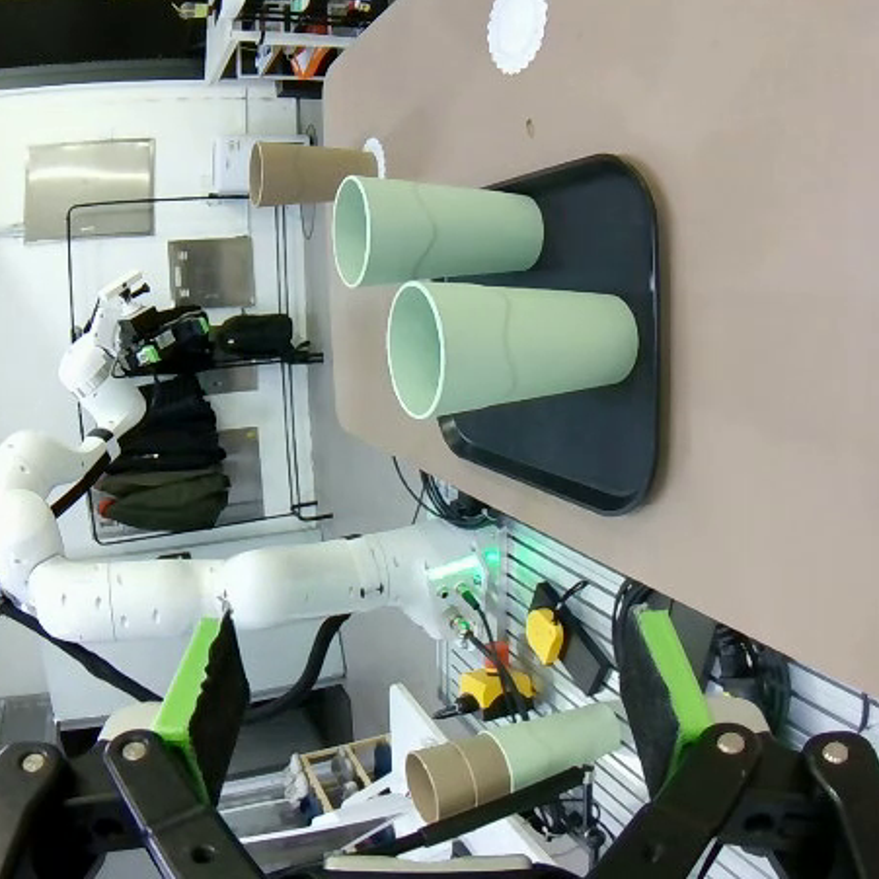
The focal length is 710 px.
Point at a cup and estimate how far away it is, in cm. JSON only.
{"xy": [400, 230], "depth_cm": 49.9}
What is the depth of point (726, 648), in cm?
57.8
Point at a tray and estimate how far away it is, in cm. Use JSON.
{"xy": [581, 445], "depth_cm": 55.4}
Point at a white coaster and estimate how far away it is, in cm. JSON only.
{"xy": [517, 16], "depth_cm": 54.6}
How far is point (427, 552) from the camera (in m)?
0.991
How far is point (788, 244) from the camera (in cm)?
34.8
